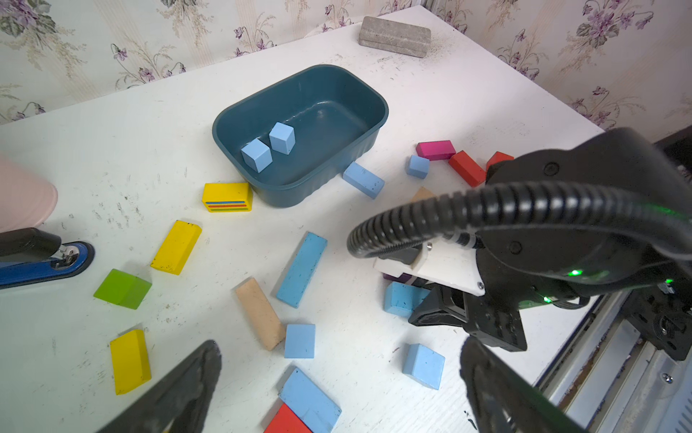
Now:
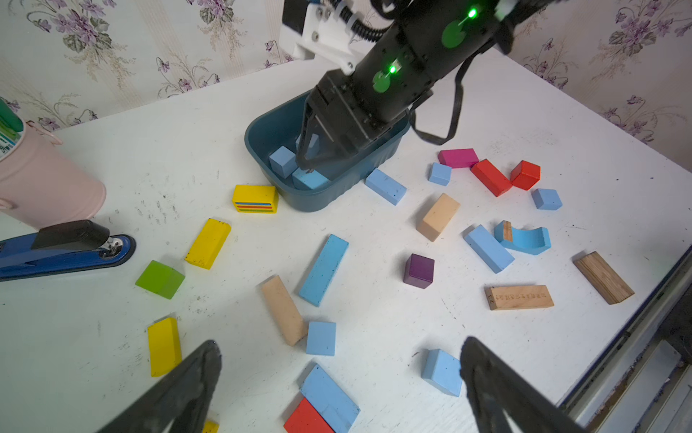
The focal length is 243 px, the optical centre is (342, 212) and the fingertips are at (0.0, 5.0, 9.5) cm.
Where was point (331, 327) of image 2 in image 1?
[310, 329]
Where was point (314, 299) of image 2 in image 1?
[292, 300]
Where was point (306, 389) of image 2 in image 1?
[285, 395]
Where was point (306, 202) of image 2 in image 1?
[281, 198]
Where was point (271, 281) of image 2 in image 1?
[247, 284]
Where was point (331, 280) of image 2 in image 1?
[309, 280]
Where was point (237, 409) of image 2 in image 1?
[213, 420]
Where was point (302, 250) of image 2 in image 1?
[279, 250]
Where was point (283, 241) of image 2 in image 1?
[259, 241]
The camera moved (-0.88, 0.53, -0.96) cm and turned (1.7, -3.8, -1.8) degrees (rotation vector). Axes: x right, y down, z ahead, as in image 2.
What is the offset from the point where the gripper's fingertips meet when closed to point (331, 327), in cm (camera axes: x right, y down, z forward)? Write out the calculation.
In image 1: (310, 329)
Lens distortion: small
With the camera's turn undone = (310, 329) rotated by (-1.7, 3.8, 1.8) degrees = (322, 336)
Parallax in x = 322 - 331 = -9 px, too small to triangulate
Depth by eye ≈ 26.5 cm
Right of the camera ≈ -1.1 cm
Down from the camera ≈ 11.7 cm
From the fingertips = (right, down, depth) - fingertips = (-1.1, 11.7, 26.5) - (0.0, 5.0, 9.5) = (-1.1, 6.7, 17.0) cm
Between the fingers? no
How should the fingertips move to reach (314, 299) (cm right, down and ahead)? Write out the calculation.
In image 1: (292, 300)
Lens distortion: small
With the camera's turn undone = (292, 300) rotated by (-1.7, 3.8, 1.8) degrees = (305, 306)
Parallax in x = 305 - 314 = -9 px, too small to triangulate
Depth by eye ≈ 29.2 cm
Right of the camera ≈ -3.3 cm
Down from the camera ≈ 9.7 cm
From the fingertips = (right, down, depth) - fingertips = (-3.3, 9.7, 29.2) - (0.0, 5.0, 9.5) = (-3.3, 4.7, 19.7) cm
Between the fingers? no
